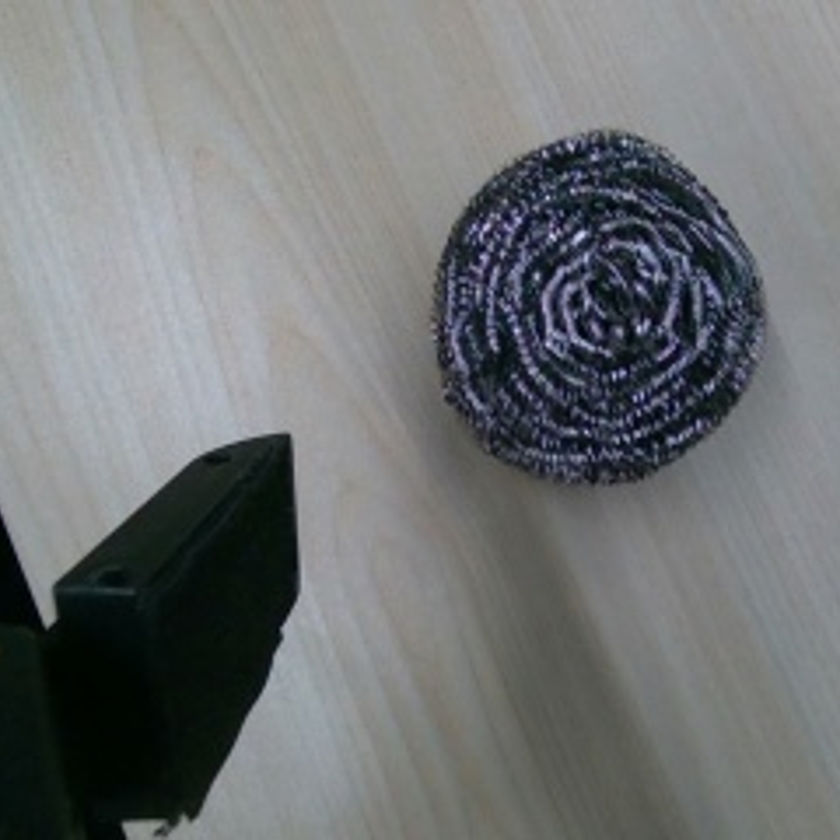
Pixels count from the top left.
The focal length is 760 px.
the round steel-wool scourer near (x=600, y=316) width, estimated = 5.7 centimeters
